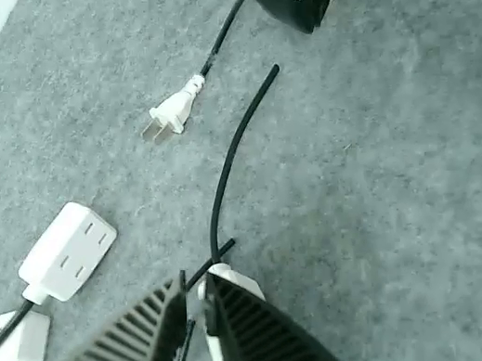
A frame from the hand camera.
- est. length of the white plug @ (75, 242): 2 inches
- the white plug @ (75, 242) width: 1 inch
